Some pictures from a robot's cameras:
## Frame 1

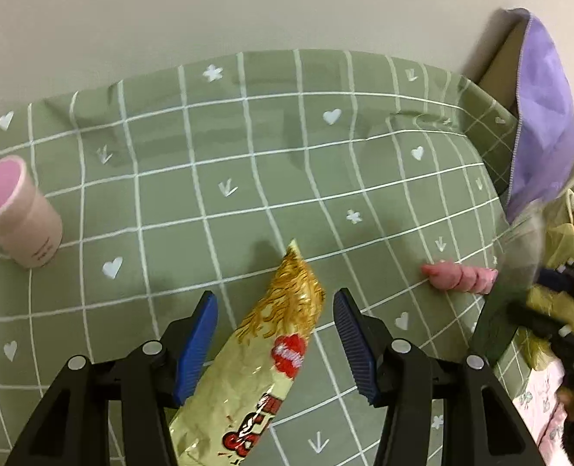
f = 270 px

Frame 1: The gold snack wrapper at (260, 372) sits twelve centimetres from the camera.
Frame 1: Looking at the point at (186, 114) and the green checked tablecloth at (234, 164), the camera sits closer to the point at (186, 114).
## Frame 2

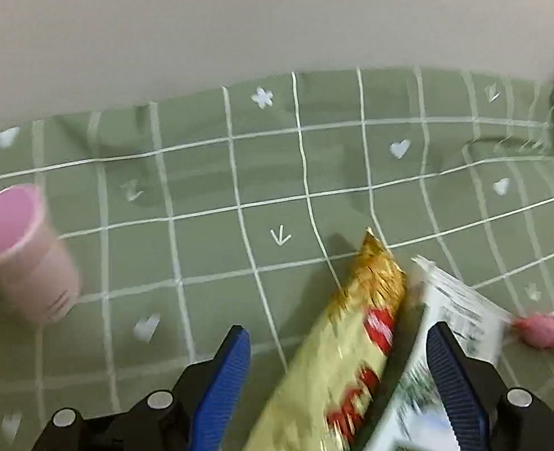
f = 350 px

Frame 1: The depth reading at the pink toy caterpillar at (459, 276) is twenty centimetres.
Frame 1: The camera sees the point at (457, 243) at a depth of twenty-five centimetres.
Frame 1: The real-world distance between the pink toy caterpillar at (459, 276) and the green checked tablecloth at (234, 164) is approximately twenty-two centimetres.
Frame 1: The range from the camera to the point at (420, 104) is twenty-three centimetres.
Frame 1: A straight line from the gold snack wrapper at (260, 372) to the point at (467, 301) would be twenty-two centimetres long.
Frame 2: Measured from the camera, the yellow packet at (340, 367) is fifteen centimetres away.
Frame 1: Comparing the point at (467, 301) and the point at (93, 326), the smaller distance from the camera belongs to the point at (93, 326).
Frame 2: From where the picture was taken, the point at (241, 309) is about nineteen centimetres away.
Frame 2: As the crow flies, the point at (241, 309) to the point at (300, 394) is six centimetres.
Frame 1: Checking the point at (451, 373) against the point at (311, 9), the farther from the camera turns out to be the point at (311, 9).
